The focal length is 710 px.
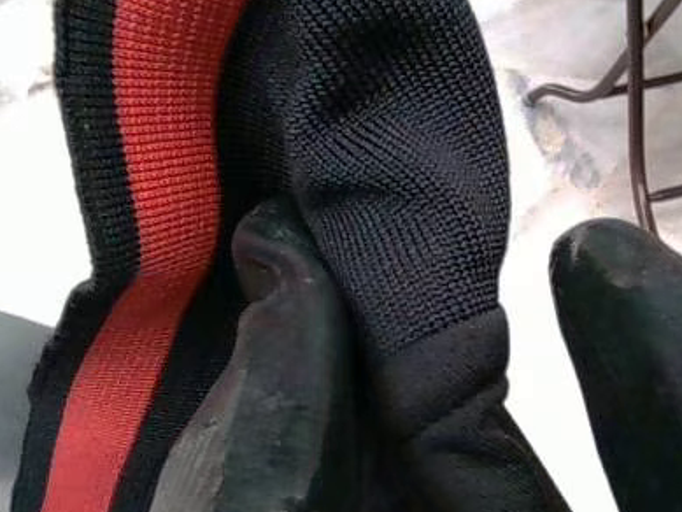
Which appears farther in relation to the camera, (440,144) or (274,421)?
(440,144)

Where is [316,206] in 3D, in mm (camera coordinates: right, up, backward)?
(-3, 6, -89)

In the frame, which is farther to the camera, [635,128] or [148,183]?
[635,128]

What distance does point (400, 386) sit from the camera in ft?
0.260

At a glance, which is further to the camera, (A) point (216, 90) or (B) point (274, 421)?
(A) point (216, 90)

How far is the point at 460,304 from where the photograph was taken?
0.081 meters

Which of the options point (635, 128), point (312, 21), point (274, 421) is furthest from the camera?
point (635, 128)

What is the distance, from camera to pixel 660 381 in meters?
0.064

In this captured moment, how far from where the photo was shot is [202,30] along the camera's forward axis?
0.088 metres

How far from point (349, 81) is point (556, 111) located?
4.032ft

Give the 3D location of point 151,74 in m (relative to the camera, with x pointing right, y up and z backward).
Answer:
(-0.023, 0.023, -0.092)

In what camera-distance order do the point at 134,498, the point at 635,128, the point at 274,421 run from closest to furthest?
the point at 274,421 < the point at 134,498 < the point at 635,128

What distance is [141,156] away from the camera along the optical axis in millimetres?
96

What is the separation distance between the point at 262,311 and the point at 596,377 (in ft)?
0.126

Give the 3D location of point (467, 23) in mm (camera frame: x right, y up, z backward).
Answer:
(15, 28, -86)

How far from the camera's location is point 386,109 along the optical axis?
8.6 centimetres

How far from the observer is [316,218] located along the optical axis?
8.9cm

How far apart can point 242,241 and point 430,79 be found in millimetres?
32

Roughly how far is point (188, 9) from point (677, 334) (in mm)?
66

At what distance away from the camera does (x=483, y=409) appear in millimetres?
79

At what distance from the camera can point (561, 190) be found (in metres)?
1.088

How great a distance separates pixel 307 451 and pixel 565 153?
3.828 ft

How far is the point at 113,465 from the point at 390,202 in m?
0.066
